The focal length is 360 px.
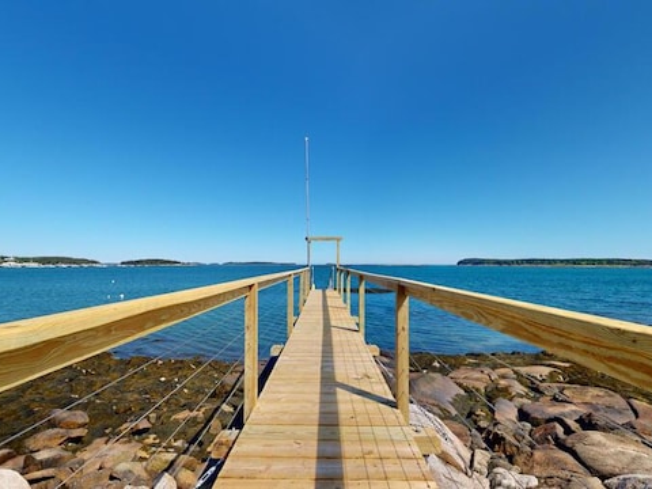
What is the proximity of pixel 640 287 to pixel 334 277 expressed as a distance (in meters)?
38.3

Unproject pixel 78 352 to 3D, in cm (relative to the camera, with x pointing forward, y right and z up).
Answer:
(96, -66, -29)

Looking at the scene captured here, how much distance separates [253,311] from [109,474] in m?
2.37

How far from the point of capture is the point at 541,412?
4.96 m

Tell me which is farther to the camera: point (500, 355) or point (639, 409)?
point (500, 355)

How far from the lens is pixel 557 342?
1.06 metres

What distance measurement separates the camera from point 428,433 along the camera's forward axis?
2.34 meters

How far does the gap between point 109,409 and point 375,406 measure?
466 centimetres

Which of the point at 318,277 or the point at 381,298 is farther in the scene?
the point at 318,277

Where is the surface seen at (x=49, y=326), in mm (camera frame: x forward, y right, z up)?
(820, -636, -191)

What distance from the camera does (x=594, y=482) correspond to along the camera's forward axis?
10.1 feet

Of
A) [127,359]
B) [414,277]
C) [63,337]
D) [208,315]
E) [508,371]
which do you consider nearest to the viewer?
[63,337]

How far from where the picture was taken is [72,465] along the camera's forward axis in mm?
3687

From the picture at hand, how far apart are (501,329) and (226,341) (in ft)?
33.9

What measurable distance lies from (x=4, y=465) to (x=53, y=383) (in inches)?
141

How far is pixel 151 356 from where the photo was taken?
30.2ft

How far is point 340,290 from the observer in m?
11.3

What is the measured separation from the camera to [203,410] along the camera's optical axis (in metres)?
5.33

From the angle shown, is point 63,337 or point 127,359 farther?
point 127,359

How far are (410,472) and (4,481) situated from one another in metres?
3.27

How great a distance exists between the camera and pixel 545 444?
4.06 meters

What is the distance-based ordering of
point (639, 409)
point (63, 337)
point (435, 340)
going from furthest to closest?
1. point (435, 340)
2. point (639, 409)
3. point (63, 337)

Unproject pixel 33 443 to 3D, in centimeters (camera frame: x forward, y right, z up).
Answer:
(426, -350, -239)
